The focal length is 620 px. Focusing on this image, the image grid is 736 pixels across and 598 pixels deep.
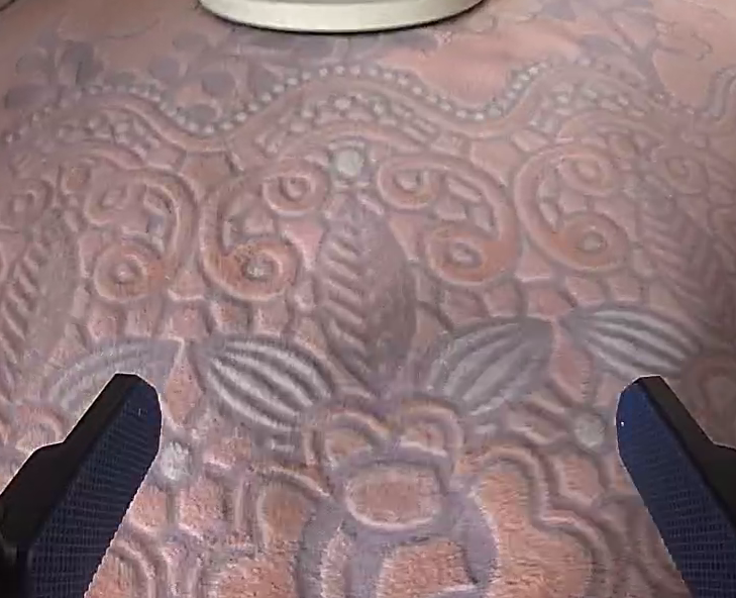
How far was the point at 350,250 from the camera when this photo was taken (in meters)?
0.18

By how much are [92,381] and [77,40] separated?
189 mm

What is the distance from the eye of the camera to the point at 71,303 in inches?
6.61

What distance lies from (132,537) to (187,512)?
0.01 metres

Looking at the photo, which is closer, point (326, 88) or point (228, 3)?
point (326, 88)

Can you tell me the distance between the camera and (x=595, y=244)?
179 mm

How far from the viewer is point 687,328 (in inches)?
6.26

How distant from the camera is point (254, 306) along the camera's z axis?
168 millimetres

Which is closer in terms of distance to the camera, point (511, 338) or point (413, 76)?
point (511, 338)

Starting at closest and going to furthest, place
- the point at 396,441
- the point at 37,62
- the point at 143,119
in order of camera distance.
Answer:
the point at 396,441, the point at 143,119, the point at 37,62

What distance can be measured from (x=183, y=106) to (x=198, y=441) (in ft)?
0.46

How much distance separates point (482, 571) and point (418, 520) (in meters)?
0.02

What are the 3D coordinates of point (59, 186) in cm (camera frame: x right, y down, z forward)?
(-11.0, -3.7, 19.9)

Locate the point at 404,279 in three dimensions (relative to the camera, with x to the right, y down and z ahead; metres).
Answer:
(0.010, -0.005, 0.174)

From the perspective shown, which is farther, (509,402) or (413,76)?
(413,76)

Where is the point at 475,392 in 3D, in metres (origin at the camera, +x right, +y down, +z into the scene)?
(0.026, 0.023, 0.151)

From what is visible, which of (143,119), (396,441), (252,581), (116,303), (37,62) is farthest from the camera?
(37,62)

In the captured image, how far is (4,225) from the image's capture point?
0.611 feet

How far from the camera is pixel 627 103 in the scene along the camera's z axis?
22.3cm

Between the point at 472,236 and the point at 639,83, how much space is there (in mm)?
121

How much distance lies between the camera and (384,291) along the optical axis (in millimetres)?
172

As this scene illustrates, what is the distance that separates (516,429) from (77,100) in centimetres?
21.2

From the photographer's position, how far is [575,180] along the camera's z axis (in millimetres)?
196
